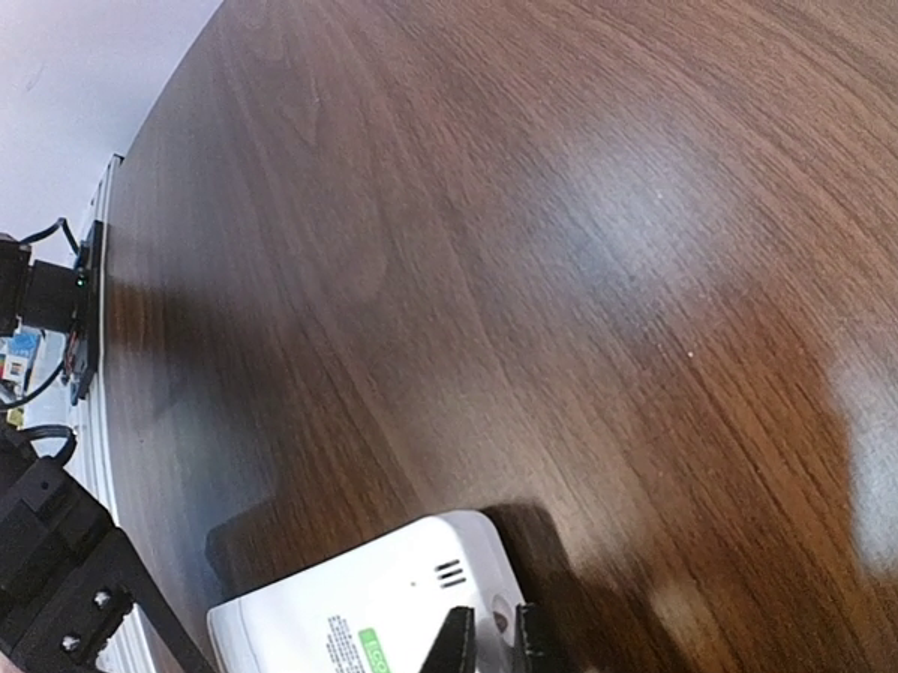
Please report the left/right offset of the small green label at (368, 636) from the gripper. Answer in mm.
left by 31 mm

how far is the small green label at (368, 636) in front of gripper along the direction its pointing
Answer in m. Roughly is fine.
0.01 m

